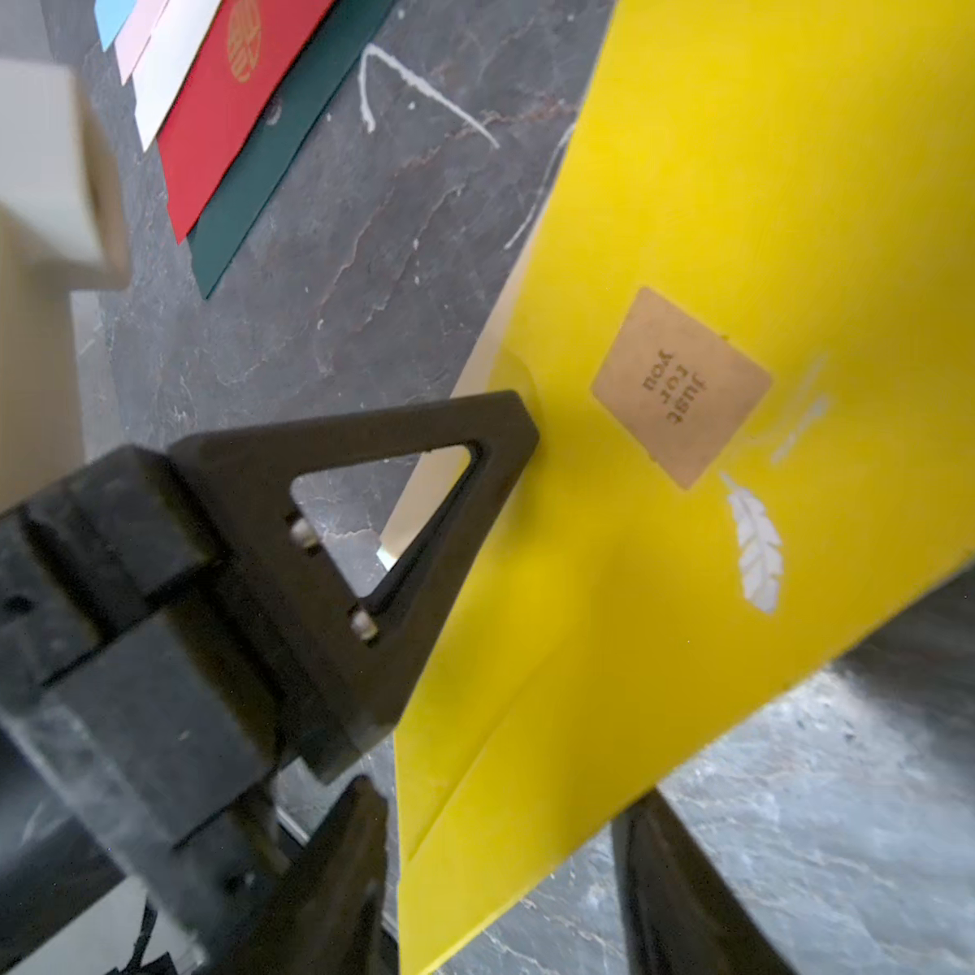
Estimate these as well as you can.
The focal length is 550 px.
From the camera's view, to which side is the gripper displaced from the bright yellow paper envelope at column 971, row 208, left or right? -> left
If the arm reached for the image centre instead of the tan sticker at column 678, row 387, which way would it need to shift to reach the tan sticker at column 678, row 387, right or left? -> right
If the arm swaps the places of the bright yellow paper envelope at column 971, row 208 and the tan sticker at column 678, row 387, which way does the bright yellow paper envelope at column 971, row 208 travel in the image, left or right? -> left
